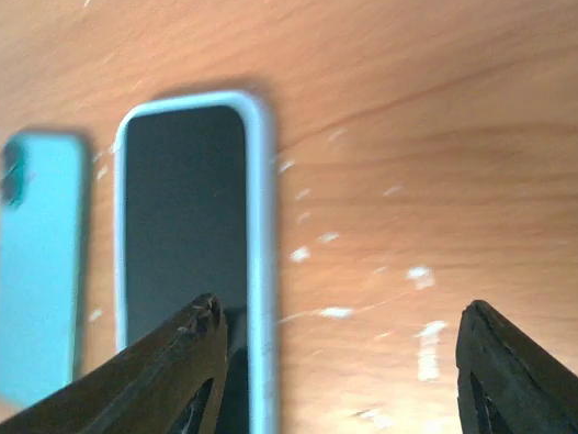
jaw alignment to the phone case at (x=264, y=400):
Left: 2.8 cm and down: 7.2 cm.
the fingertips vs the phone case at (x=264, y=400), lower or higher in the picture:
Higher.
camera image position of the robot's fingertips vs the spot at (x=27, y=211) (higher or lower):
Lower.
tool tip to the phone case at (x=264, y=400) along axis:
2.7 cm.
